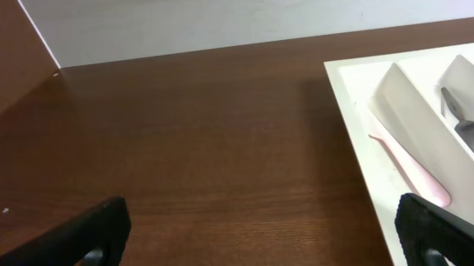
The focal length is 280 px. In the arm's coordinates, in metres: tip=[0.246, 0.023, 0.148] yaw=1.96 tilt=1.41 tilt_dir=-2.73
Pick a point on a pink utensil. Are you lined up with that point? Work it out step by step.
Pink utensil: at (427, 186)
Where the gripper would land if lowered straight down: below the picture
Gap right in the picture ≈ 0.137 m
Gap up in the picture ≈ 0.120 m
Picture right, in the arm's axes = (cos(yaw), sin(yaw)) = (cos(1.96), sin(1.96)) = (-0.379, 0.925)
Picture up, in the arm's axes = (-sin(yaw), cos(yaw)) = (-0.925, -0.379)
Move = gap right × picture right + gap up × picture up = 0.137 × (-0.379, 0.925) + 0.120 × (-0.925, -0.379) = (-0.163, 0.081) m
Target = tip + move = (0.246, 0.023) + (-0.163, 0.081) = (0.083, 0.104) m
Distance to move = √((-0.163)² + 0.081²) = 0.182 m
Lined up (within 0.02 m)? 0.182 ≥ 0.02, so no
